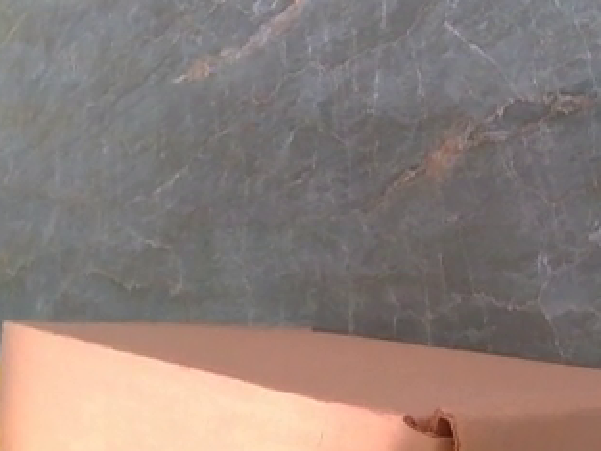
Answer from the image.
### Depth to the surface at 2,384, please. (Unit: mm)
Roughly 204mm

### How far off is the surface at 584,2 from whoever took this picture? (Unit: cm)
Roughly 20cm

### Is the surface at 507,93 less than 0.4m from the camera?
Yes

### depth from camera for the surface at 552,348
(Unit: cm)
Roughly 19cm

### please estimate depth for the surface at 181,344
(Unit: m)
Roughly 0.17m

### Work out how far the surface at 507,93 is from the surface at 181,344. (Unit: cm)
Roughly 12cm

